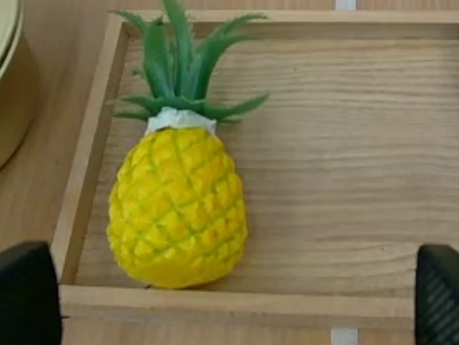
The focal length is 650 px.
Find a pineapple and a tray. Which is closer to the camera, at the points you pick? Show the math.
Pineapple: at (177, 205), depth ≈ 25.1 cm
Tray: at (368, 157), depth ≈ 31.9 cm
Compare the depths: 25.1 < 31.9
Answer: pineapple
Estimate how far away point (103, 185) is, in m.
0.319
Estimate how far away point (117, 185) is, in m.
0.273
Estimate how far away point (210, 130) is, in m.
0.283
